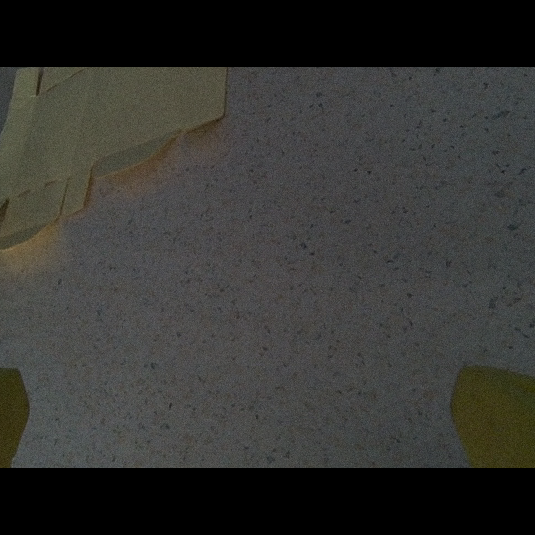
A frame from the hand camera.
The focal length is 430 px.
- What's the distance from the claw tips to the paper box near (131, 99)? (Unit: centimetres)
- 36.6 cm
